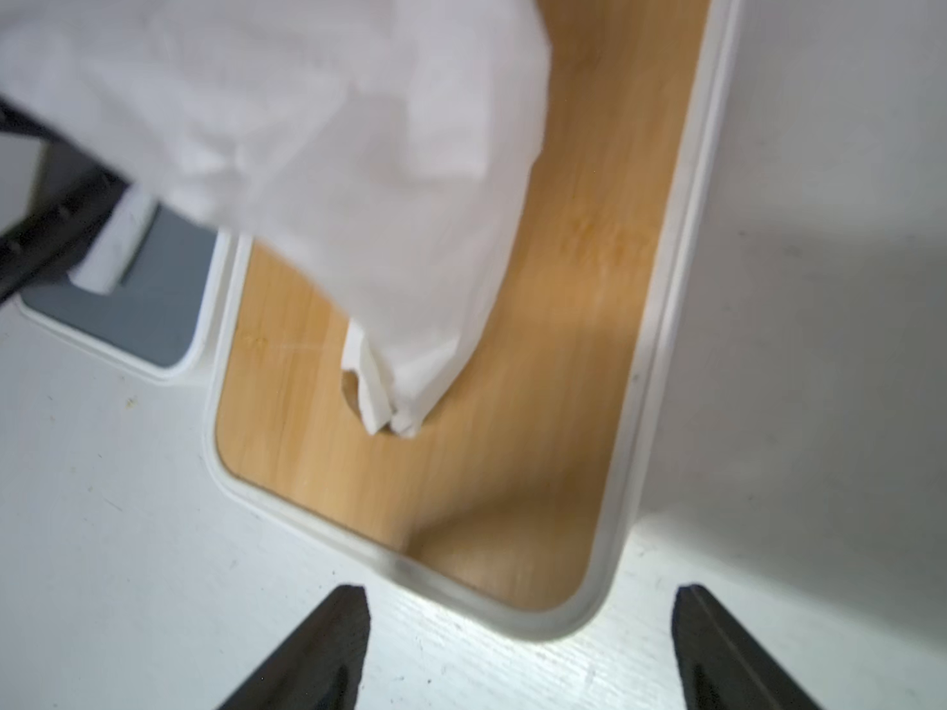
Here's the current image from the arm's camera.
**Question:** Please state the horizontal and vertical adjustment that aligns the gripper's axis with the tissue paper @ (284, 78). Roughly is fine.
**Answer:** Left by 3 cm / up by 9 cm.

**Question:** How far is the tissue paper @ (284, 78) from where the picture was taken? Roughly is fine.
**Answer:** 5 cm.

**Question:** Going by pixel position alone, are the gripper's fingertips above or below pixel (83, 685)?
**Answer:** Above.

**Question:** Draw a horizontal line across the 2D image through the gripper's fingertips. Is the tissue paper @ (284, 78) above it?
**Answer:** Yes.

